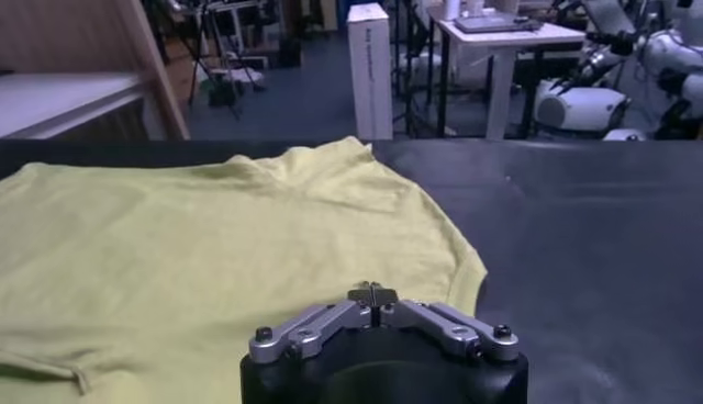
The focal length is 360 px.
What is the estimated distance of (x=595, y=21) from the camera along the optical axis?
85.70 inches

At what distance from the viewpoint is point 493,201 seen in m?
0.365

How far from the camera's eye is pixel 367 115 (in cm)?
113.6

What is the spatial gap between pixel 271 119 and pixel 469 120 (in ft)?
5.361

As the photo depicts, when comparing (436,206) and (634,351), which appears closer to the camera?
(634,351)

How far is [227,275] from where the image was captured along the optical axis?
29.9 centimetres

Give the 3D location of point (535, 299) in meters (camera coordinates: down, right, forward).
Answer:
(0.065, 0.131, 0.258)

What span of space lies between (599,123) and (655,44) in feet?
4.404

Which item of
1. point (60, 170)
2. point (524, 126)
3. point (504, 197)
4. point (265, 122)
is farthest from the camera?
point (265, 122)

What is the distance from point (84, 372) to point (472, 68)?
3535 millimetres

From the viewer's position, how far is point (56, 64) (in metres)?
1.379

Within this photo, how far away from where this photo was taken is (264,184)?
0.423 meters

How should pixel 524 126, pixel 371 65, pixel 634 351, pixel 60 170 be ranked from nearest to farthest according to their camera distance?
1. pixel 634 351
2. pixel 60 170
3. pixel 371 65
4. pixel 524 126

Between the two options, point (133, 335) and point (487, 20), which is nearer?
point (133, 335)

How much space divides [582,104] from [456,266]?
2.527m

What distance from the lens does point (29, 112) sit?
0.824 metres

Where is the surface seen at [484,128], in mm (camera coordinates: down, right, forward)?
(-563, 940, 2573)

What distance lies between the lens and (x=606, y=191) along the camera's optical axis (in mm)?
366

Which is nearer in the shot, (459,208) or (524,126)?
(459,208)

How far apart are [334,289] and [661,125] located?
6.488ft

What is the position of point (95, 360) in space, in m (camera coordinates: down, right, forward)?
(0.100, -0.170, 0.236)

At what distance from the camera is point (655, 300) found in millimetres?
249

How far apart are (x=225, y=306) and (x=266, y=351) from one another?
13.8 cm
